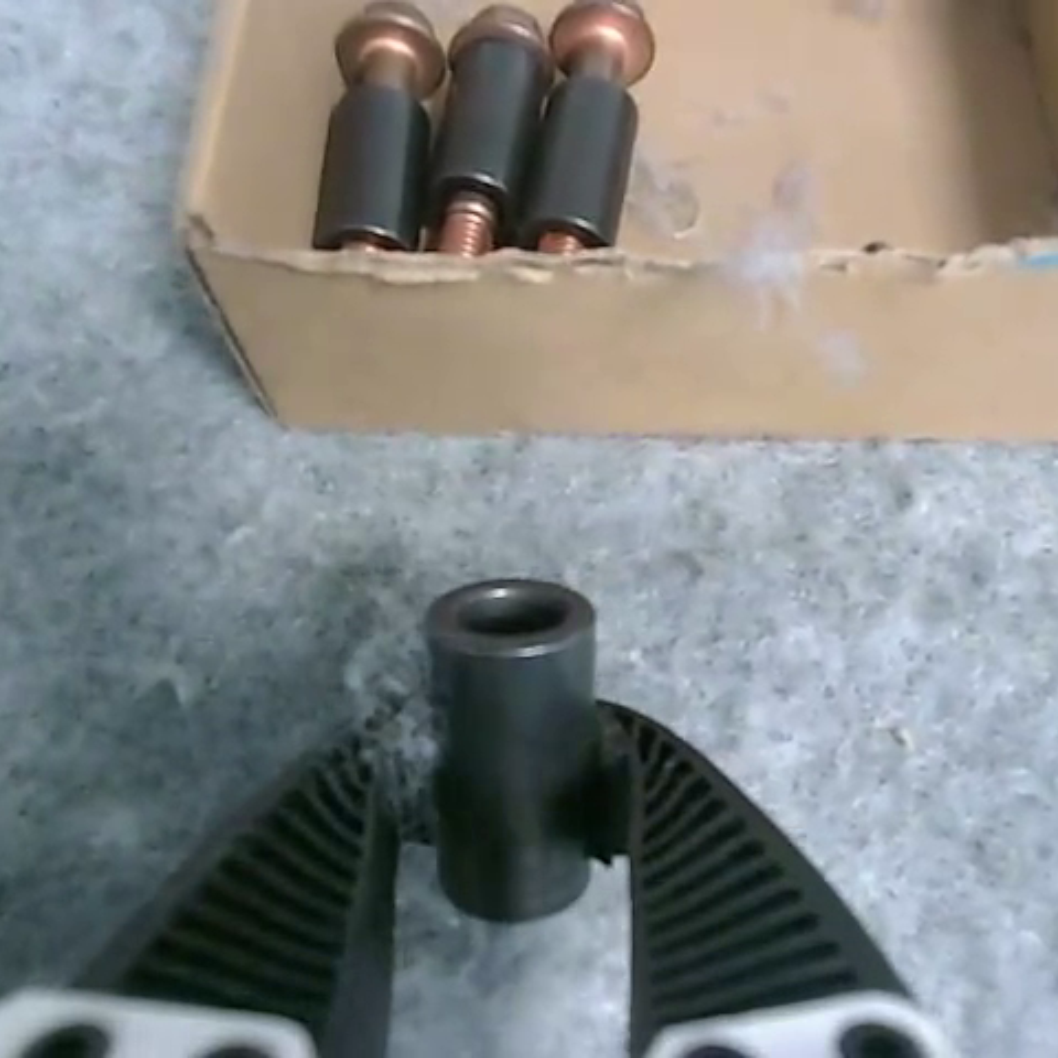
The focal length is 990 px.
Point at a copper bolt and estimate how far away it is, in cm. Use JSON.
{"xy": [389, 45], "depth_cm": 18.8}
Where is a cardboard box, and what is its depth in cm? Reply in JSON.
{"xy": [843, 263], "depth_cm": 13.4}
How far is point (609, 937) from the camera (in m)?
0.140
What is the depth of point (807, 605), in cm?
16.4
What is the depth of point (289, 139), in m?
0.168
